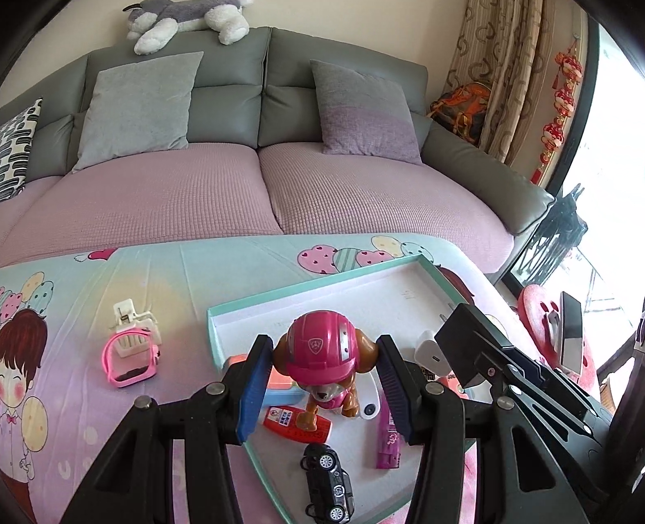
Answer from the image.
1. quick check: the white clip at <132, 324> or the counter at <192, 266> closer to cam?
white clip
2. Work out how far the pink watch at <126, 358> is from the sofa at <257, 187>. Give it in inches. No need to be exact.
17
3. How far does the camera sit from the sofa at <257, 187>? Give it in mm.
522
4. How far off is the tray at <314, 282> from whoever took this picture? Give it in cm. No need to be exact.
27
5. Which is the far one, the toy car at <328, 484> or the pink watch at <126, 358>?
pink watch
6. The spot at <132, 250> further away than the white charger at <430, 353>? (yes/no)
Yes
